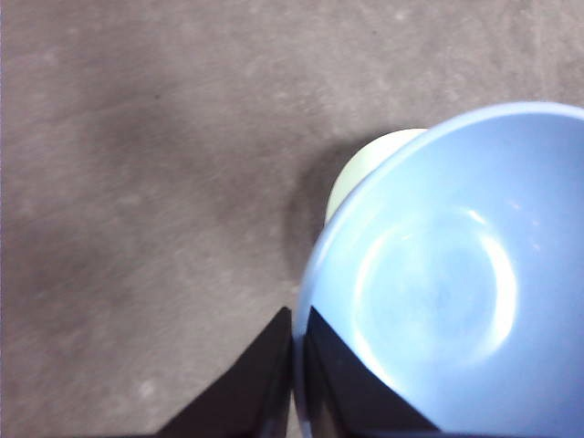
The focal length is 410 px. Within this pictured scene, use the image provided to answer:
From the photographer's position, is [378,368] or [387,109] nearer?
[378,368]

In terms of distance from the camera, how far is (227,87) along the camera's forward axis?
36.3 centimetres

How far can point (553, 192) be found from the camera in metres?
0.149

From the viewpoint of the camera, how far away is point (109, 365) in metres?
0.282

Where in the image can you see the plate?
(365, 168)

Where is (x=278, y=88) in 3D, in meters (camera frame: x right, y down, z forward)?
(-0.018, -0.118, 0.375)

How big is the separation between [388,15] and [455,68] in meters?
0.090

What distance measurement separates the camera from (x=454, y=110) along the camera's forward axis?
41.9cm

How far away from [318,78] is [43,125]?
0.232m

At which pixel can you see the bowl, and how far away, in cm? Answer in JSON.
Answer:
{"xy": [456, 292], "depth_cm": 16.6}

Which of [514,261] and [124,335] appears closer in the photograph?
[514,261]

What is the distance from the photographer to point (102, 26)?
350mm

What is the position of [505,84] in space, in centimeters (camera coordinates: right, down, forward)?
(22.1, -14.4, 44.5)

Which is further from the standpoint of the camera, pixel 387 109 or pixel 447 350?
pixel 387 109

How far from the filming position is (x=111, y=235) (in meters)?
0.306

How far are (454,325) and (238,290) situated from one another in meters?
0.186

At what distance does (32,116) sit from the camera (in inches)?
12.44

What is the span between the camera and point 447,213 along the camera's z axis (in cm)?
16.1

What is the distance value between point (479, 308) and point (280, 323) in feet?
0.314
